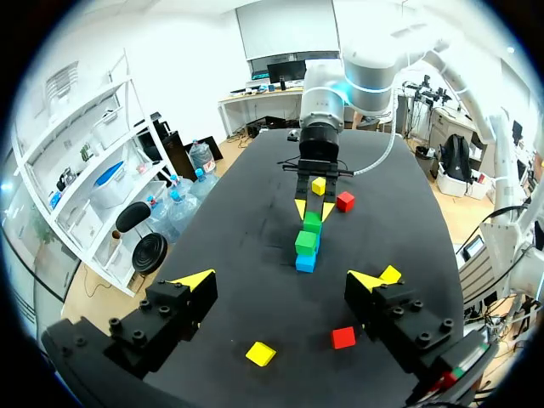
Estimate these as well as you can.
Sweeping your gaze from the left side of the picture, which of the yellow cube located at (259,353) or the red cube located at (342,336) would you notice earlier?
A) the yellow cube
B) the red cube
A
In the camera image, is it false that the yellow cube located at (259,353) isn't on the red cube located at (342,336)'s right?
A) yes
B) no
B
To bring the camera into contact with one of the red cube located at (342,336) or the green cube located at (307,240), which needs less travel?
A) the red cube
B) the green cube
A
If a torch held at the camera lights two identical objects, which ends up lit more weakly, the yellow cube located at (259,353) or the green cube located at (307,240)?
A) the green cube
B) the yellow cube
A
